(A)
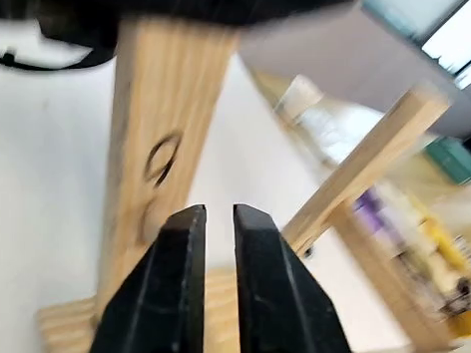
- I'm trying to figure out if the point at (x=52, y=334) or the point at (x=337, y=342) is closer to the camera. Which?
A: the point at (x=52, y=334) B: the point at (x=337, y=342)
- B
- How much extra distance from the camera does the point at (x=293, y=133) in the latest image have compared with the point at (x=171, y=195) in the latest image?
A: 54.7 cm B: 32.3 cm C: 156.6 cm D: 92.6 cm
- A
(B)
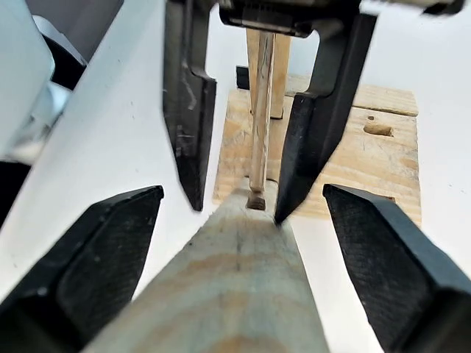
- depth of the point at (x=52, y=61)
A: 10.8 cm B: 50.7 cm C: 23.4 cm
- C
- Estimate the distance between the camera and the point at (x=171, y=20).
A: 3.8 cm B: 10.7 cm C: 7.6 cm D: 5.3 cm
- C
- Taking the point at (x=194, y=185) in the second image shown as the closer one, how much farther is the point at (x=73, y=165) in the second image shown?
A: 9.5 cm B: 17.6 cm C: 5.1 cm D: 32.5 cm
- B
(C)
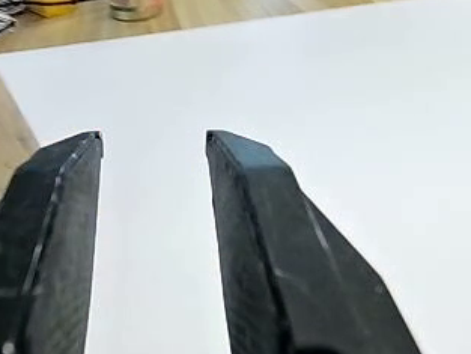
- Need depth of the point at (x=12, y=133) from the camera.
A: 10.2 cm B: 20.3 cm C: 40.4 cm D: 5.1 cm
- B
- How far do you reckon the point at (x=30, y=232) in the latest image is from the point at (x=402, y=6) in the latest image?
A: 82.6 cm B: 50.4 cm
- B
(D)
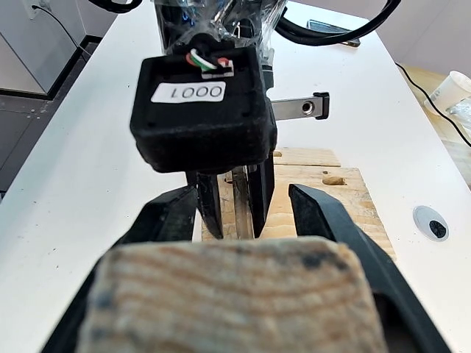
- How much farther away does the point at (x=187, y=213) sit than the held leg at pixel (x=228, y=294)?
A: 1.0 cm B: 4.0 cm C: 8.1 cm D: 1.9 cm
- B
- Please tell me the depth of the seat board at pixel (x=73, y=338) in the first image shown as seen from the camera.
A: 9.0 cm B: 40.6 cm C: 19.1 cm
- C
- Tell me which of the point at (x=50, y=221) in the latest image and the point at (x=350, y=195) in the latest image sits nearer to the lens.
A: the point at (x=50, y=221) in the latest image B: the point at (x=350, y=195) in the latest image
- A
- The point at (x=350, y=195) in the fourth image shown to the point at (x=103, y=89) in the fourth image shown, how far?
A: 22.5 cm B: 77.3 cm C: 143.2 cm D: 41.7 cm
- D
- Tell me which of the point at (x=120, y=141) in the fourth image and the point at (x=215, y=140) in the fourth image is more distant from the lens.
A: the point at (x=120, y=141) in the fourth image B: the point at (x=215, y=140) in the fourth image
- A
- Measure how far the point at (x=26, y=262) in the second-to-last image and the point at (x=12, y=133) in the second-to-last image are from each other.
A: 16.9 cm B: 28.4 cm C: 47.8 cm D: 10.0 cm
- A
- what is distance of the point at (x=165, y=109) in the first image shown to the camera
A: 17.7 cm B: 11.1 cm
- B
